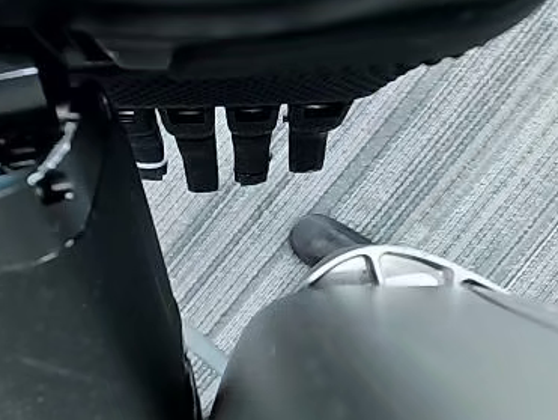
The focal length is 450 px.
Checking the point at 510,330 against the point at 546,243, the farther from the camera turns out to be the point at 546,243.
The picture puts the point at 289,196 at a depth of 22.8 inches.
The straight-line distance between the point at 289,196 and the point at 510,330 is 18.2 inches.
